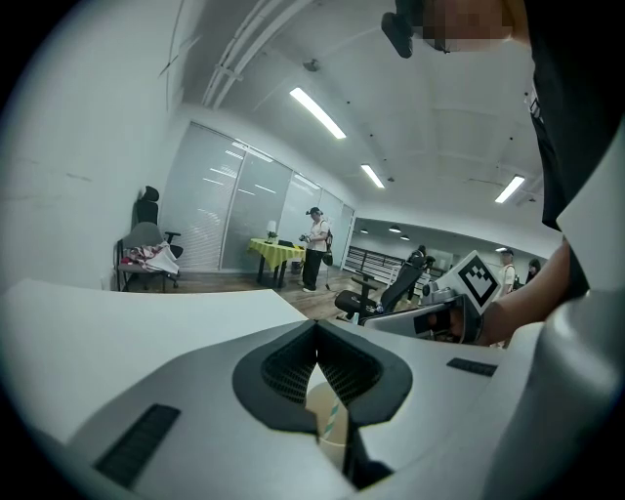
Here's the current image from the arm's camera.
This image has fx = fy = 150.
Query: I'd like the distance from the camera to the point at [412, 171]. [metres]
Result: 3.511 m
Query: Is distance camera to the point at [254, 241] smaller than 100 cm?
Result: nope
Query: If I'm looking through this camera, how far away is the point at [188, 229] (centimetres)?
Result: 182.5 cm
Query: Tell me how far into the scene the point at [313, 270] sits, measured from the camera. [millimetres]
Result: 2656 mm
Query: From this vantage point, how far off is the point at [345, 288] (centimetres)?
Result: 327.2 cm
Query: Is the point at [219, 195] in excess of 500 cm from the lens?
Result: nope
